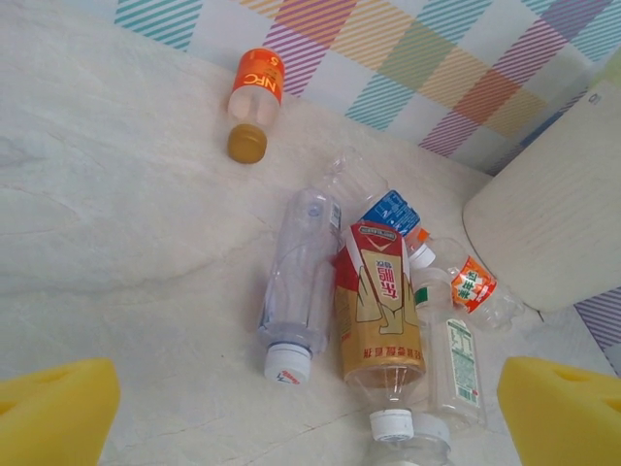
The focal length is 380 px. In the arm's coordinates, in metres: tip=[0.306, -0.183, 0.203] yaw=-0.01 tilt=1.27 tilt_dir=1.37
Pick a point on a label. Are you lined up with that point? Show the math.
Label: at (262, 67)
Spot straight below the gripper: below the picture
Gap right in the picture: about 0.008 m
Gap up in the picture: about 0.399 m
Picture right, in the arm's axes = (cos(yaw), sin(yaw)) = (cos(-0.01), sin(-0.01)) = (1.000, -0.010)
Picture up, in the arm's axes = (-sin(yaw), cos(yaw)) = (0.010, 1.000)
Move = gap right * picture right + gap up * picture up = 0.008 * (1.000, -0.010) + 0.399 * (0.010, 1.000) = (0.012, 0.399) m
Goal = tip + move = (0.306, -0.183) + (0.012, 0.399) = (0.318, 0.216) m
Length of the move = sqrt(0.012^2 + 0.399^2) = 0.399 m
Lined up (within 0.02 m)? 0.399 >= 0.02, so no
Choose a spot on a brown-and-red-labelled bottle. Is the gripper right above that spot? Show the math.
Brown-and-red-labelled bottle: at (255, 99)
Spot straight below the gripper: below the picture
Gap right in the picture: about 0.011 m
Gap up in the picture: about 0.356 m
Picture right, in the arm's axes = (cos(yaw), sin(yaw)) = (cos(-0.01), sin(-0.01)) = (1.000, -0.010)
Picture up, in the arm's axes = (-sin(yaw), cos(yaw)) = (0.010, 1.000)
Move = gap right * picture right + gap up * picture up = 0.011 * (1.000, -0.010) + 0.356 * (0.010, 1.000) = (0.015, 0.356) m
Goal = tip + move = (0.306, -0.183) + (0.015, 0.356) = (0.321, 0.173) m
Length of the move = sqrt(0.015^2 + 0.356^2) = 0.356 m
Lined up (within 0.02 m)? 0.356 >= 0.02, so no
